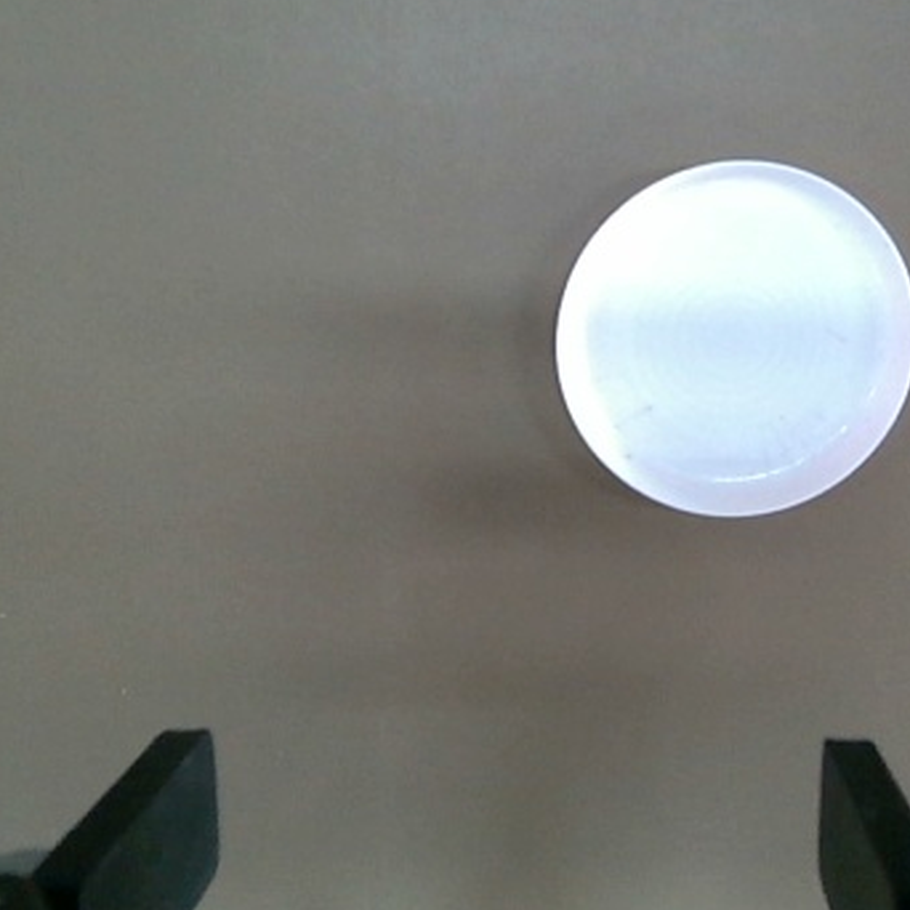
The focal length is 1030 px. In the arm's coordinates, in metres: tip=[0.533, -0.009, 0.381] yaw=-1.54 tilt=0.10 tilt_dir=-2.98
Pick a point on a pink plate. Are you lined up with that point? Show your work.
Pink plate: pixel (735, 339)
Going straight down, the gripper lands at: (555, 348)
Error right in the picture: about 0.094 m
Error up in the picture: about 0.000 m
Picture right, in the arm's axes = (cos(yaw), sin(yaw)) = (cos(-1.54), sin(-1.54)) = (0.031, -1.000)
Picture up, in the arm's axes = (-sin(yaw), cos(yaw)) = (1.000, 0.031)
Move = error right * picture right + error up * picture up = 0.094 * (0.031, -1.000) + 0.000 * (1.000, 0.031) = (0.003, -0.094) m
New position = tip + move = (0.533, -0.009) + (0.003, -0.094) = (0.536, -0.103) m
Distance to move = sqrt(0.003^2 + (-0.094)^2) = 0.094 m
Lined up (within 0.02 m)? 0.094 >= 0.02, so no
